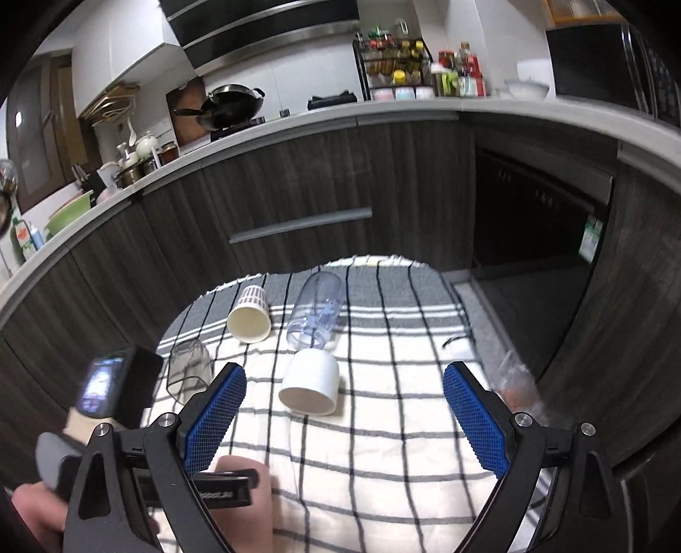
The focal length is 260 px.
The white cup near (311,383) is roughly six centimetres across.
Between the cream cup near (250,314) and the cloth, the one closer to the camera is the cloth.
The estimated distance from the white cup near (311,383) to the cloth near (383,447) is eleven centimetres.
